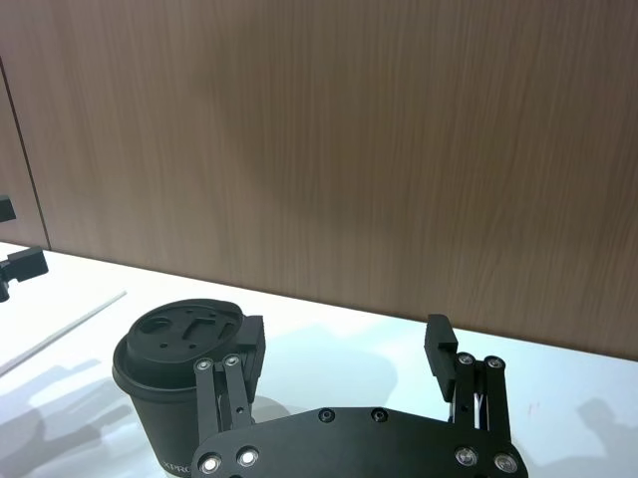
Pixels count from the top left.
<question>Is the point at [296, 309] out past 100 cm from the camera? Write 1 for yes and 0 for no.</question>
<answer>0</answer>
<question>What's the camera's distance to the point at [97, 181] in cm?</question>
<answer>about 53.4 cm</answer>
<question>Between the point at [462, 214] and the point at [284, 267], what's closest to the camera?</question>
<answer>the point at [462, 214]</answer>
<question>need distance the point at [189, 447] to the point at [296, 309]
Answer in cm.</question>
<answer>about 24.3 cm</answer>
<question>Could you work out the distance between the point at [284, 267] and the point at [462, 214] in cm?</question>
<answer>about 21.6 cm</answer>
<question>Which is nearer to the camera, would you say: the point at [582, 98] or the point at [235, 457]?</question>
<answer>the point at [235, 457]</answer>
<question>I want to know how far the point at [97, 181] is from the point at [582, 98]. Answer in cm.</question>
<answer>about 56.7 cm</answer>
